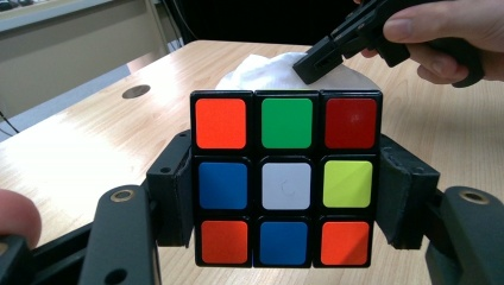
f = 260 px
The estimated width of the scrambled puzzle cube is 2.3 inches.
